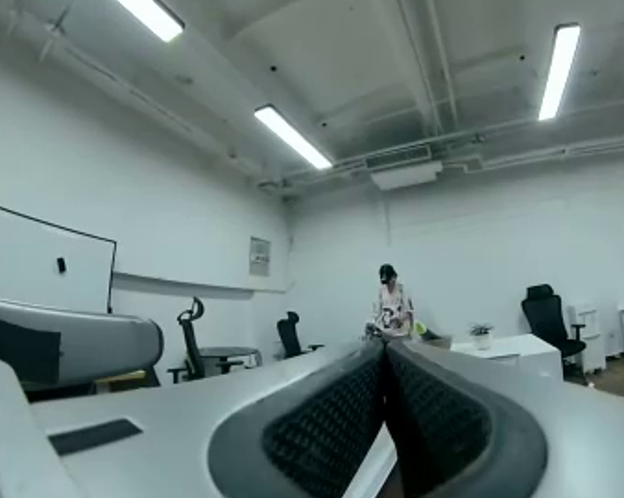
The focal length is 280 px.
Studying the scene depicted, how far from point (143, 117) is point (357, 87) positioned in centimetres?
252.8

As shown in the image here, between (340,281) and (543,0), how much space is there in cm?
453.6

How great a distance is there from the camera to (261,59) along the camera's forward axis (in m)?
2.550

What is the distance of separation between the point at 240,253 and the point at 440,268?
2885 millimetres

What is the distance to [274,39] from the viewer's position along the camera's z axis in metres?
2.309

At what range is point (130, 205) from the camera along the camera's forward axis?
2.894m

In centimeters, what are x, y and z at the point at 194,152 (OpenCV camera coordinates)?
(-159.4, -122.6, 360.4)

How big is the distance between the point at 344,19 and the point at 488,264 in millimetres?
3431

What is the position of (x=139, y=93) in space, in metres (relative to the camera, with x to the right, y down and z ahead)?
(-1.792, -1.444, 2.447)

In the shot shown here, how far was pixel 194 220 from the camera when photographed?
358.6cm

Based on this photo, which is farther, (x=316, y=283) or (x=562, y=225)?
(x=316, y=283)

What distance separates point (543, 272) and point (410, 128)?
2766 millimetres

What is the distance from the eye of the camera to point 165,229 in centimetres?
324.3

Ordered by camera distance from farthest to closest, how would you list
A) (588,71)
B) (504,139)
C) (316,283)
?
(316,283) → (504,139) → (588,71)

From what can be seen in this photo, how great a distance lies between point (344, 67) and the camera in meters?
2.607

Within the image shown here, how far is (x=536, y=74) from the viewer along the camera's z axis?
2294 mm

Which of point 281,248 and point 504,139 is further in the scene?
point 281,248

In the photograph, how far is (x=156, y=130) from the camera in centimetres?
312.6

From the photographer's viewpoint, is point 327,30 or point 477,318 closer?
point 327,30

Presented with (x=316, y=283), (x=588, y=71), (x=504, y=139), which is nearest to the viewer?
(x=588, y=71)

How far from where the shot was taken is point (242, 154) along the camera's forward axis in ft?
12.053

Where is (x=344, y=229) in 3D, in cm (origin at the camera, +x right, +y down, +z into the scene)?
(52.5, -31.7, 463.9)

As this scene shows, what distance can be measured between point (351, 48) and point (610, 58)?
3.332 meters
